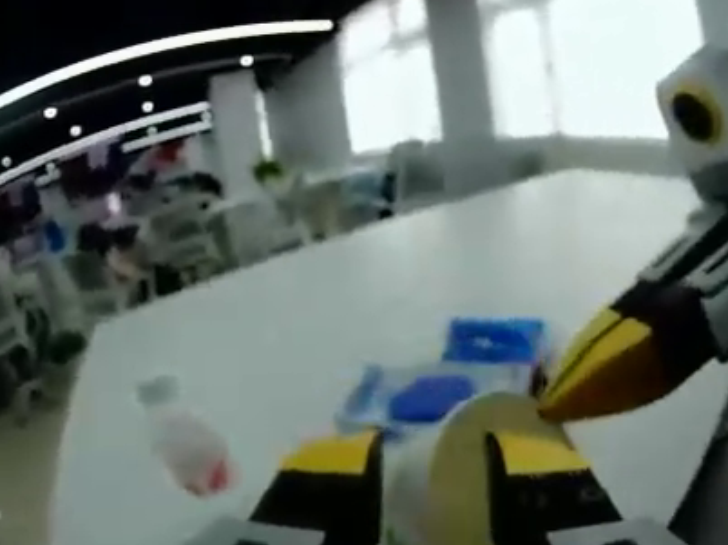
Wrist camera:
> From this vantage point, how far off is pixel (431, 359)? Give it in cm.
52.6 cm
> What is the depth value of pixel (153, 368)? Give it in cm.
64.8 cm
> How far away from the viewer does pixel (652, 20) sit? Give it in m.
1.465 m
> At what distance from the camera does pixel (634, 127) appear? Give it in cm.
188.0 cm
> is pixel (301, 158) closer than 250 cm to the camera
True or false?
false
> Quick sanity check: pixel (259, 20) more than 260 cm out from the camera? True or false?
true
